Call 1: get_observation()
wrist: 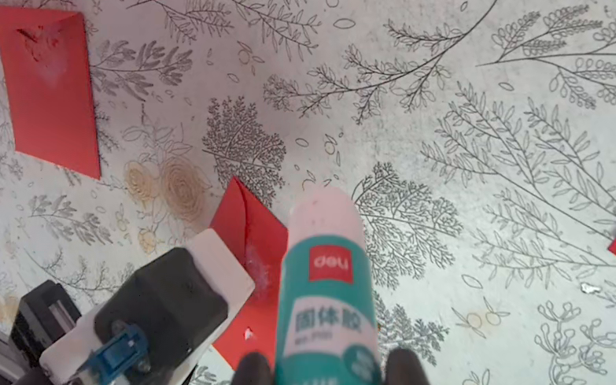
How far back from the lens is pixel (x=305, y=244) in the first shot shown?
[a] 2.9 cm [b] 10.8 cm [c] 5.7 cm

[b] 10.8 cm

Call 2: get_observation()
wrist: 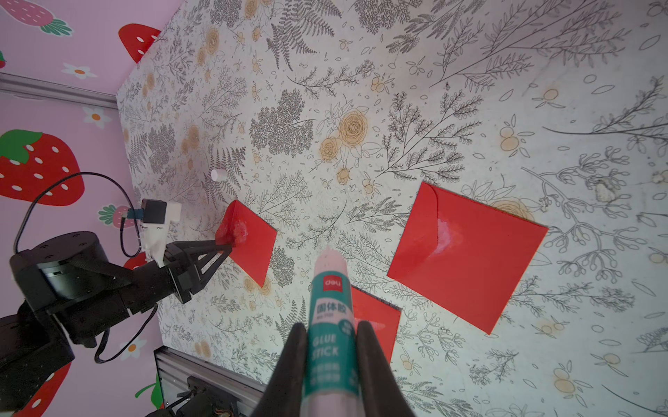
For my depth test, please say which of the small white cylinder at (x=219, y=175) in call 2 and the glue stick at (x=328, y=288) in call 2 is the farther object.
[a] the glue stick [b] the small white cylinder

[b] the small white cylinder

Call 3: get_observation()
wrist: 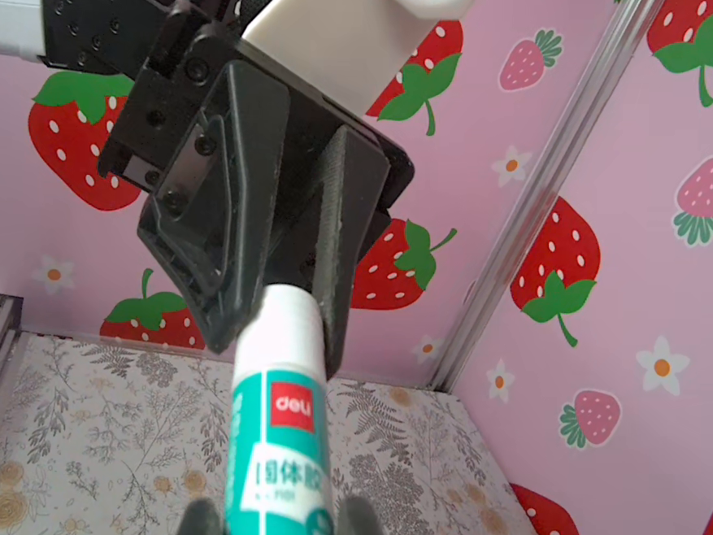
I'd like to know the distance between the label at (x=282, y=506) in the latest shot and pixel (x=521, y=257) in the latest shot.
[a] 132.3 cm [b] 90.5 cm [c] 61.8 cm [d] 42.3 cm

[b] 90.5 cm

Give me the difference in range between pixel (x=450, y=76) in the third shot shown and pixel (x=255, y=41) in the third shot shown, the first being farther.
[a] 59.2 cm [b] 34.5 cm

[a] 59.2 cm

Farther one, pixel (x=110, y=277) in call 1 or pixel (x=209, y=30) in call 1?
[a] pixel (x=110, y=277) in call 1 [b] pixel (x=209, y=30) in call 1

[a] pixel (x=110, y=277) in call 1

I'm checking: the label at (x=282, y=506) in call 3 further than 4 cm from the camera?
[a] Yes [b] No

[a] Yes

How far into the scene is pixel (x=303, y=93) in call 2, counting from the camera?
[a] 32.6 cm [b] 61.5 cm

[a] 32.6 cm

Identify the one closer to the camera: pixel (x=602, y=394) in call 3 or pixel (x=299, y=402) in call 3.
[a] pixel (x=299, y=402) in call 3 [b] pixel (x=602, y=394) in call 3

[a] pixel (x=299, y=402) in call 3

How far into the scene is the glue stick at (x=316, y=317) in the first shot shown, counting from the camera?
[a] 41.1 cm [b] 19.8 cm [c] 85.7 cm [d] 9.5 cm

[d] 9.5 cm

